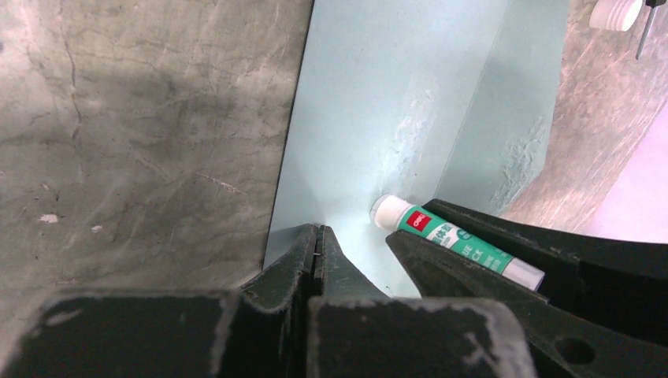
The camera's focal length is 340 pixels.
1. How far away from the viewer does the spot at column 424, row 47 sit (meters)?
0.142
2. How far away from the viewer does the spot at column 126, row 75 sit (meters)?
0.084
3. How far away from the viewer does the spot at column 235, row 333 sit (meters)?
0.037
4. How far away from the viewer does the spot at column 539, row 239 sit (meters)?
0.133
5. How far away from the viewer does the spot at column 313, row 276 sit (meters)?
0.096
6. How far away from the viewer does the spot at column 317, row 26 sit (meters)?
0.109
